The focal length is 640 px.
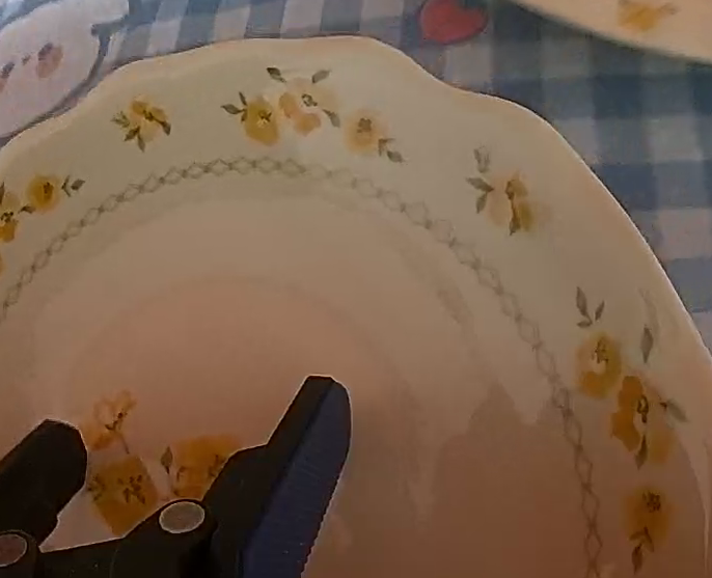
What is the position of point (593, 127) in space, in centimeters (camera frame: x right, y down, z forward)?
(6.5, -4.5, 16.6)

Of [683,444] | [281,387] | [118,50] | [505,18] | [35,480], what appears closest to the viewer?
[683,444]

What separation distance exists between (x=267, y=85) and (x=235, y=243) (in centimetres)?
3.8

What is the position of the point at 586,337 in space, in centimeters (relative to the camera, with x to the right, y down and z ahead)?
(4.0, 0.9, 10.6)

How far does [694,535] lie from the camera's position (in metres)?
0.082

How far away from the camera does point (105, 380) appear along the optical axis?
0.521 ft

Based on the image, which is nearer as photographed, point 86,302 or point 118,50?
point 86,302

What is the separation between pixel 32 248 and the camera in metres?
0.162

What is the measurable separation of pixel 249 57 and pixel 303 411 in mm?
82

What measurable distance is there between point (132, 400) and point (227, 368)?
0.029 meters

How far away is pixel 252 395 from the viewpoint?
0.478ft

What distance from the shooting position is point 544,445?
0.113m

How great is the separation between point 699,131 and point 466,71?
0.071m

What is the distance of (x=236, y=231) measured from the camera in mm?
153

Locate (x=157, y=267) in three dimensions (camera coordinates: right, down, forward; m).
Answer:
(-0.051, -0.005, 0.159)

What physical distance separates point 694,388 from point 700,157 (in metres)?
0.095

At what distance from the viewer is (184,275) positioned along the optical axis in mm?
157

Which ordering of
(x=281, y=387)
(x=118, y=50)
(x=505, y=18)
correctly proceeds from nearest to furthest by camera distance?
(x=281, y=387), (x=505, y=18), (x=118, y=50)

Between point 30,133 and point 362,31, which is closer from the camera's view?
point 30,133

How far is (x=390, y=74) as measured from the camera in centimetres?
12.7

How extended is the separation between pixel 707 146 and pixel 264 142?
119 millimetres

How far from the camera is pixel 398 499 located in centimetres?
13.0

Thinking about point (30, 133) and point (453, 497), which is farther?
point (30, 133)
